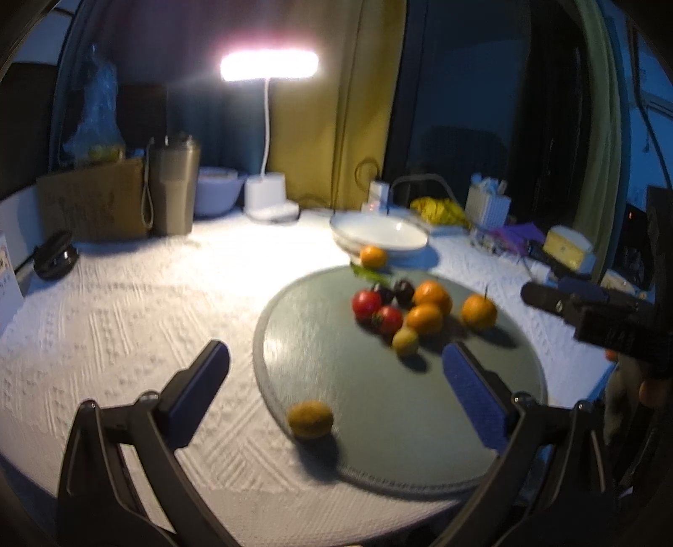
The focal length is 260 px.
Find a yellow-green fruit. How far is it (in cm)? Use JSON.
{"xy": [406, 342], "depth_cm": 21.1}
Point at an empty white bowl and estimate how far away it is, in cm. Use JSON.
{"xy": [381, 236], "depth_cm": 47.7}
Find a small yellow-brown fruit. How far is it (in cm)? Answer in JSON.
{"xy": [310, 419], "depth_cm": 13.5}
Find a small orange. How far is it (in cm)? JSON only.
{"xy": [373, 257], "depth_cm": 34.8}
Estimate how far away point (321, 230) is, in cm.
48.0
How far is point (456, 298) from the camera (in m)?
0.322
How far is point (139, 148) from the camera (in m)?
0.352
